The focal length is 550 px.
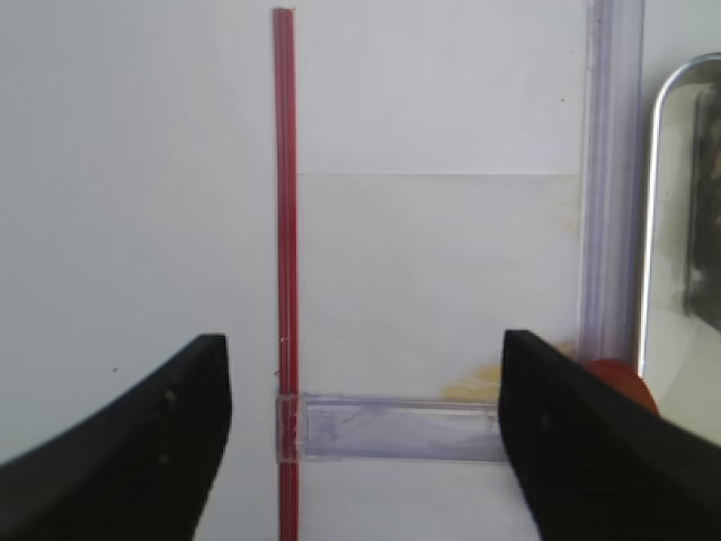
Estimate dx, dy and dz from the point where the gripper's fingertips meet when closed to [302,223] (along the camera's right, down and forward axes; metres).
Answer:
(-0.033, -0.039, 0.180)

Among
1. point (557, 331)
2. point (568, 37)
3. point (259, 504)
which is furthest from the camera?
point (259, 504)

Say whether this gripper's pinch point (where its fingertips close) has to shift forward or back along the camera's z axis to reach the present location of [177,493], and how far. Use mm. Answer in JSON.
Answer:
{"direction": "back", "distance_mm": 30}

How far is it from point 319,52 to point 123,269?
160 millimetres

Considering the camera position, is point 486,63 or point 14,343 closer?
point 486,63

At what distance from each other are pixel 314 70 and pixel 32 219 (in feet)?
0.58

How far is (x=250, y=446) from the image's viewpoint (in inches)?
12.60

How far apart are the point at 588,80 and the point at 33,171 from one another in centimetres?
30.0

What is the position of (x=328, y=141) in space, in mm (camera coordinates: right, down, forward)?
(-18, -55, 295)

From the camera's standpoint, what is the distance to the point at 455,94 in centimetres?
28.9

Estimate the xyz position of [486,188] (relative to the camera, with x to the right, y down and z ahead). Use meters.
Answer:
(0.066, -0.030, 0.295)

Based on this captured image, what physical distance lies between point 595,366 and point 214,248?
20.8 cm

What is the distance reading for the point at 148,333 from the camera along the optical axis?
0.31 metres

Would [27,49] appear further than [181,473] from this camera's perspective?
Yes

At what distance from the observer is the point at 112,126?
29.9 cm

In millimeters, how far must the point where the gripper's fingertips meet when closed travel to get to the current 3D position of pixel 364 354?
192

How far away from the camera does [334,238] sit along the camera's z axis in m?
0.30

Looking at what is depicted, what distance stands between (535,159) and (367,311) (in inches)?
4.79

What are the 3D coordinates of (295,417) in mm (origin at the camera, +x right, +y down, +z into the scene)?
(-38, 99, 316)

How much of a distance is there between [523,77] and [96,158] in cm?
23.1

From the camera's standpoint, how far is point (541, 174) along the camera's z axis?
29.3 centimetres

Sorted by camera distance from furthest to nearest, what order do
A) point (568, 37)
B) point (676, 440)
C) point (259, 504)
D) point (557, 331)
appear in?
1. point (259, 504)
2. point (557, 331)
3. point (568, 37)
4. point (676, 440)

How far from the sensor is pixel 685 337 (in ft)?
0.98

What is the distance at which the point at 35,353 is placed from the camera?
1.044 feet

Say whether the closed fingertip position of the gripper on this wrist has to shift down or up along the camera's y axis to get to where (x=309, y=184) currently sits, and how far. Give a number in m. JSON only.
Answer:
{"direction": "up", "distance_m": 0.061}

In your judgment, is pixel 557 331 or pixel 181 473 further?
pixel 557 331

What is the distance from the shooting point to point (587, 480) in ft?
0.26
